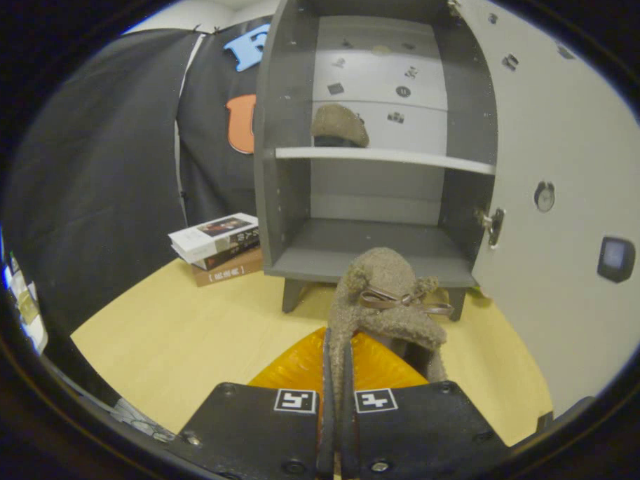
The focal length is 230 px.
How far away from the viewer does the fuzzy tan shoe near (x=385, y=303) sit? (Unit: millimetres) Approximately 141 mm
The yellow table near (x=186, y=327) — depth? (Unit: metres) Approximately 0.368 m
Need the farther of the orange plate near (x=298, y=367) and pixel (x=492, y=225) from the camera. Pixel (x=492, y=225)
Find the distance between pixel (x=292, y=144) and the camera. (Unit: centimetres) Approximately 39.9 cm
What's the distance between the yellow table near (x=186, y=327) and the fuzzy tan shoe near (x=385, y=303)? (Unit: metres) Approximately 0.421 m
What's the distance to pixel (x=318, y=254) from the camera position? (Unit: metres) Approximately 0.419 m
